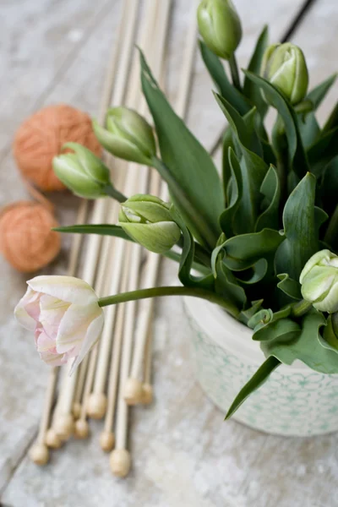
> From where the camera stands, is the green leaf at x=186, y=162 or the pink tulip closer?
That's the pink tulip.
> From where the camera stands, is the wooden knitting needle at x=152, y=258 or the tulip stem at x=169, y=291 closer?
That's the tulip stem.
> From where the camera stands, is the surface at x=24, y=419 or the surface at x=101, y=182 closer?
That's the surface at x=101, y=182.
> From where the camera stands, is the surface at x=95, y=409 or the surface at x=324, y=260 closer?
That's the surface at x=324, y=260.
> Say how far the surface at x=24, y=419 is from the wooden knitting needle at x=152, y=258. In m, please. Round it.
About 0.17 meters apart.
